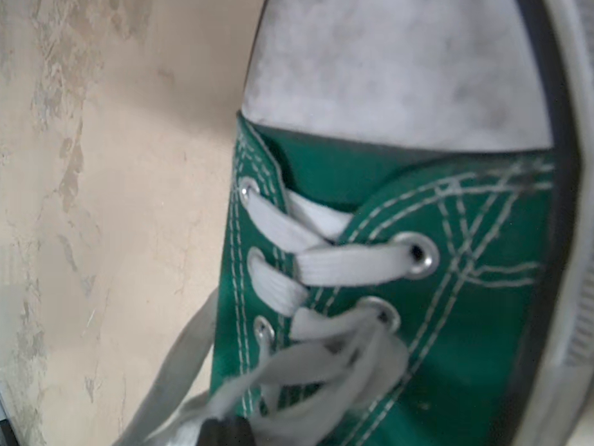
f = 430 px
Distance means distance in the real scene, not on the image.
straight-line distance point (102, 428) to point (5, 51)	0.35 m.
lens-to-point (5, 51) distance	0.39 m.
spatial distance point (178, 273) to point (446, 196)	0.15 m.
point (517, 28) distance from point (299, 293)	0.06 m.
